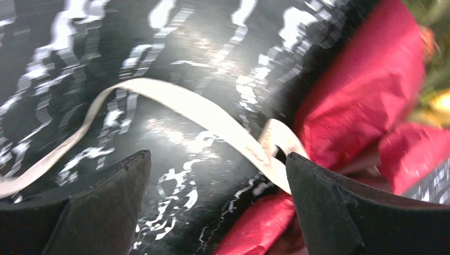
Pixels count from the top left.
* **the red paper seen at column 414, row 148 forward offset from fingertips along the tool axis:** 60 millimetres.
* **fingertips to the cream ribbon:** 95 millimetres.
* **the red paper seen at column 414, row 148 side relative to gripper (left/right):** Right.
